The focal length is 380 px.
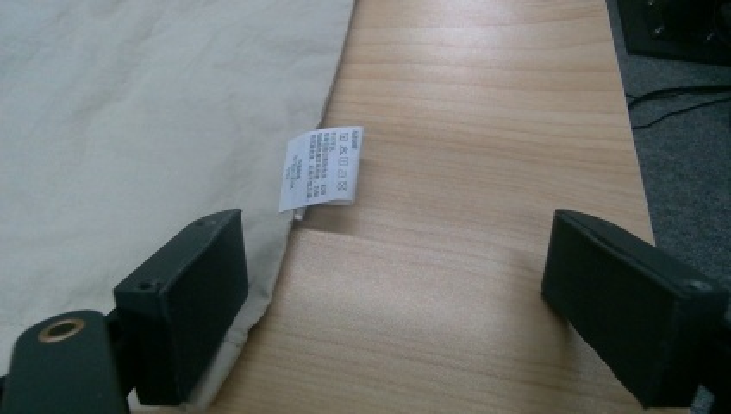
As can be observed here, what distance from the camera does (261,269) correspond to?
0.366 ft

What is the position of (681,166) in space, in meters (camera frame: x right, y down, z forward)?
(0.815, -0.103, 0.956)

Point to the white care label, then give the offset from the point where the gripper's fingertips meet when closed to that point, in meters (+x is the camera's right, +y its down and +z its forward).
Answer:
(323, 168), offset (-0.022, -0.019, 0.005)

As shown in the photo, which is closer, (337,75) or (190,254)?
(190,254)

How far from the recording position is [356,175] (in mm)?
114

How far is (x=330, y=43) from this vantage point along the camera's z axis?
151 millimetres

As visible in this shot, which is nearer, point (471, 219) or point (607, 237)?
point (607, 237)

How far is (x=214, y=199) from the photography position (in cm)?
12.4

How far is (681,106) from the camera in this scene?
104.8cm

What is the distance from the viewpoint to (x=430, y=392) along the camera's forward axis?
0.096 metres

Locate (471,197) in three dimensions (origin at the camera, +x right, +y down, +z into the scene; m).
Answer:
(0.034, -0.003, 0.121)

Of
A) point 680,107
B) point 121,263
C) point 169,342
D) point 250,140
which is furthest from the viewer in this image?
point 680,107

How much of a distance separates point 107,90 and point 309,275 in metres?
0.112

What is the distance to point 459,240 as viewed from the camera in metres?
0.115

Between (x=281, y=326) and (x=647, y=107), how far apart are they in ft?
4.220

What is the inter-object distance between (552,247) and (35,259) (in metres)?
0.151

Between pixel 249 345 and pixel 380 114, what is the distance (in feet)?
0.288

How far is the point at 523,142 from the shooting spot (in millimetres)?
130
